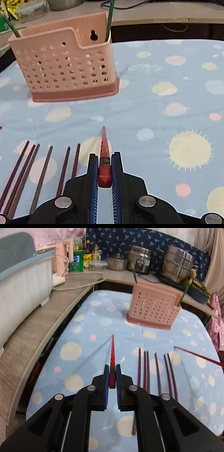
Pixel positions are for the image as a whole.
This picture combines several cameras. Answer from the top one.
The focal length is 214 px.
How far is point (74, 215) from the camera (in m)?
0.071
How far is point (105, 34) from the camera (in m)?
0.362
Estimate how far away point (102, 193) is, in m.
0.257
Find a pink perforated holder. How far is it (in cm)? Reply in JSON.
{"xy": [66, 62], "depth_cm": 36.7}
